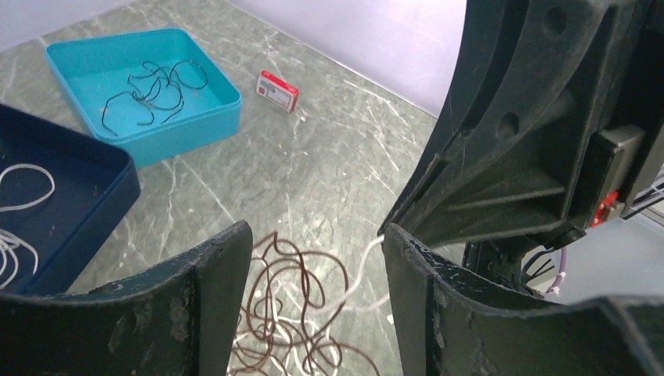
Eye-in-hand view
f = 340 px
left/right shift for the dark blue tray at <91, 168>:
Left: 11.1in
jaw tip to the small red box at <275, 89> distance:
17.3in
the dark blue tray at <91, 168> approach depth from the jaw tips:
7.4in
